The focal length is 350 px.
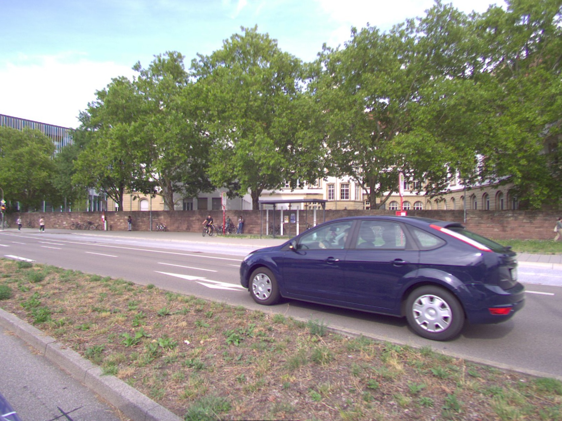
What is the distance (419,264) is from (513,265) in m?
0.91

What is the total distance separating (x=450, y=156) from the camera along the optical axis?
23158mm

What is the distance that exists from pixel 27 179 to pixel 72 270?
52.6 m

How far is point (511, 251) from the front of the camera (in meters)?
3.84

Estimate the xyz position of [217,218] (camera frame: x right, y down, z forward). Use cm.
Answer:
(-630, 74, 3414)

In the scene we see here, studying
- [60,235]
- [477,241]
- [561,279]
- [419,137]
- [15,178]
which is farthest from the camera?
[15,178]

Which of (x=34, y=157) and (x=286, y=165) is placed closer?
(x=286, y=165)

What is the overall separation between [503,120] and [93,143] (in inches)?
1378

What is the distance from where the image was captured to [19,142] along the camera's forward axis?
52.0 m

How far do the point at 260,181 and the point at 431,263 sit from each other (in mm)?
26952

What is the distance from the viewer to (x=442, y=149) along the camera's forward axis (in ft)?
77.1

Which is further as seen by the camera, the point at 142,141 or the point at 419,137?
the point at 142,141

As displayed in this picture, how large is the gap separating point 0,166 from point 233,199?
1422 inches

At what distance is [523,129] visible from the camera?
23.3 metres

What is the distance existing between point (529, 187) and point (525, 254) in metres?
30.9

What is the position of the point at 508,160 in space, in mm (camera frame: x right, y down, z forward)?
(14997, -3210, 24283)

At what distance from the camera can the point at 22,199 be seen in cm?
5618

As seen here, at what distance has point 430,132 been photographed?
25039mm

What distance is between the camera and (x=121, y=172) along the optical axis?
3414 cm

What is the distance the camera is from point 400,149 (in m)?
23.3

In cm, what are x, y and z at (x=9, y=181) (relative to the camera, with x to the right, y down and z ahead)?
(-3848, -397, 4717)

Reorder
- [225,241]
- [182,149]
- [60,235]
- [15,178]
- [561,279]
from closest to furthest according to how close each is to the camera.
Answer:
1. [561,279]
2. [225,241]
3. [182,149]
4. [60,235]
5. [15,178]

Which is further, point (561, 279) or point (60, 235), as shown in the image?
point (60, 235)
